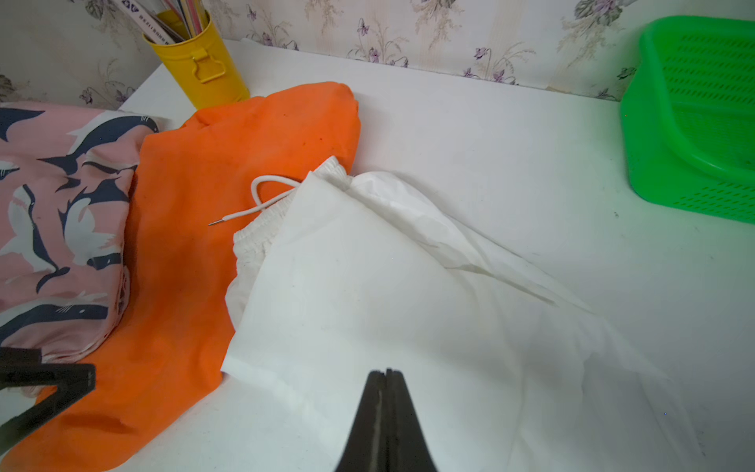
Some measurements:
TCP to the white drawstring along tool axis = 27.2 centimeters
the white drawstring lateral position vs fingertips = left 15.5 centimeters
